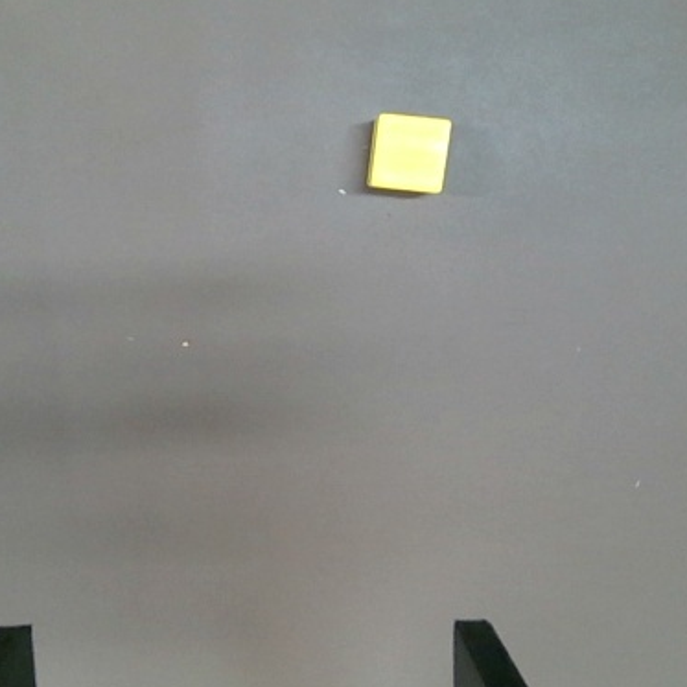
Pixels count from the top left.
the block seen at (x=407, y=157) forward offset from the gripper tips along the gripper's pointing direction: 0.36 m.
side offset from the gripper to the block seen at (x=407, y=157): 0.10 m right.
